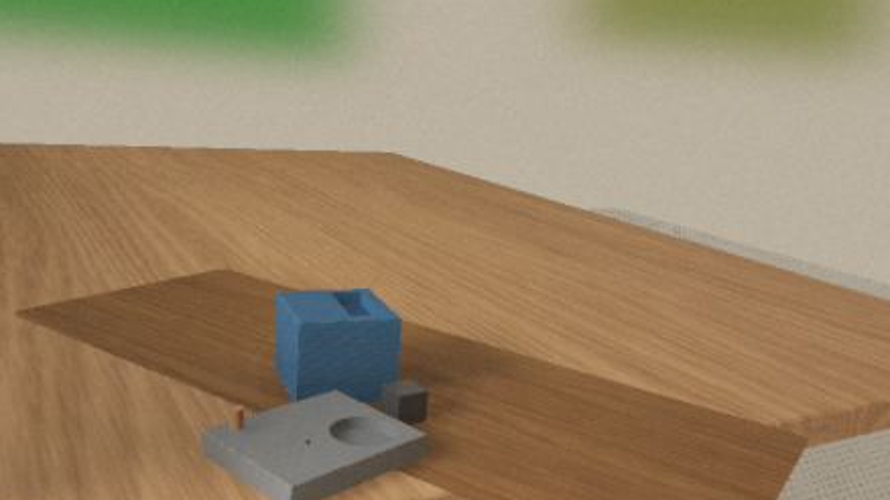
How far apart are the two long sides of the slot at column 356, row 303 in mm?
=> 26
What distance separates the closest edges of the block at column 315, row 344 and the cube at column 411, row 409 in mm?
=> 17
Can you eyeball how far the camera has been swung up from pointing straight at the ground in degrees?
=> 77
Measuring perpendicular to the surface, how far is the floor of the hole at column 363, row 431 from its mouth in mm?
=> 8
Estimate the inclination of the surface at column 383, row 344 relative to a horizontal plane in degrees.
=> 90
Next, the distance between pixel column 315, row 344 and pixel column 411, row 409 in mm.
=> 80
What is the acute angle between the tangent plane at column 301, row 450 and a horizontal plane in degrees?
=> 0
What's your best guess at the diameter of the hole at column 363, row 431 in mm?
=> 43
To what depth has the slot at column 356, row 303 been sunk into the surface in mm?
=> 10
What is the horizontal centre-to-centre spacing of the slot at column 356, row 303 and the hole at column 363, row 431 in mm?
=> 119
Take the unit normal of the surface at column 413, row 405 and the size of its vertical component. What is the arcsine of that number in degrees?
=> 1
